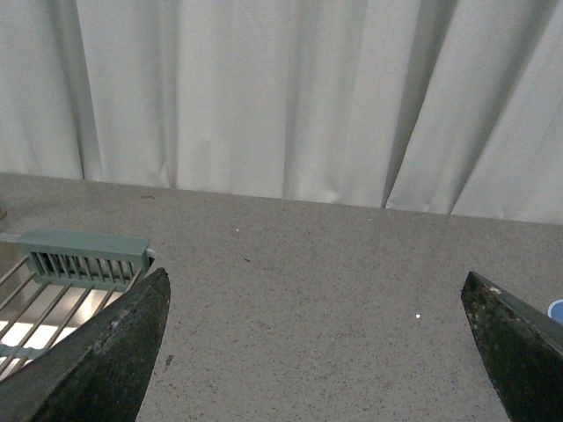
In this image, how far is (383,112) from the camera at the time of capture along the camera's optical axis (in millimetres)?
560

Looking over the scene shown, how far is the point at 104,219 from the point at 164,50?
0.29m

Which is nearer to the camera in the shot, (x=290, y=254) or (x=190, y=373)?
(x=190, y=373)

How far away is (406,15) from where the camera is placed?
481mm

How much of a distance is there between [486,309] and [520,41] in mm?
579

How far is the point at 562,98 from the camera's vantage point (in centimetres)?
52.6

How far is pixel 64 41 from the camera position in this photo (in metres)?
0.55

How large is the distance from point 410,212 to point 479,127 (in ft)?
0.60

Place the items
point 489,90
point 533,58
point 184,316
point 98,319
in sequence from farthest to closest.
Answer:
point 489,90 → point 533,58 → point 184,316 → point 98,319

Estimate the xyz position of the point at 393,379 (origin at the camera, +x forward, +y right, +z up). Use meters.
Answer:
(0.378, 0.122, -0.177)

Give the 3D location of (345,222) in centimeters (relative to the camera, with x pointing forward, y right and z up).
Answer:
(61.7, 11.2, -1.2)

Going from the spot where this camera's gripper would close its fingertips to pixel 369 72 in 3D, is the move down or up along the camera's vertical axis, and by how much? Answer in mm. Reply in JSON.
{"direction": "up", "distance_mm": 238}

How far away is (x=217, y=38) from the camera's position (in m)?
0.52

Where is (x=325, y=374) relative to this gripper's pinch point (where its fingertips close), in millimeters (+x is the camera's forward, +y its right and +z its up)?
(274, 39, -149)

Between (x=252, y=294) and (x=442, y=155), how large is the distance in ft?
1.32

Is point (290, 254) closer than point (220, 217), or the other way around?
point (290, 254)

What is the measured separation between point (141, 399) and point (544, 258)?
67.9cm

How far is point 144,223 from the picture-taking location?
0.57m

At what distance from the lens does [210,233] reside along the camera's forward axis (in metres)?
0.57

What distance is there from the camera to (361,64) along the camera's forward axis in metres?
0.52

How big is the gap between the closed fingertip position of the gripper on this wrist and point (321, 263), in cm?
42.8

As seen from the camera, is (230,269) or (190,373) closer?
(190,373)

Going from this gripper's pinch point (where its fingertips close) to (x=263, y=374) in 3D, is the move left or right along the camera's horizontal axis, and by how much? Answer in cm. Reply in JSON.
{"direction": "left", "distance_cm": 2.8}

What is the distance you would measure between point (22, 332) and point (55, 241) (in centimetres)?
12.3

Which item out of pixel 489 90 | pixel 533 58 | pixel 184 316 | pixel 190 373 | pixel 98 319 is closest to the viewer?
pixel 98 319

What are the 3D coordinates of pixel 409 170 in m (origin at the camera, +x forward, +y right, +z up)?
(0.616, 0.225, 0.080)

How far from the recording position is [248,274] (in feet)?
1.62
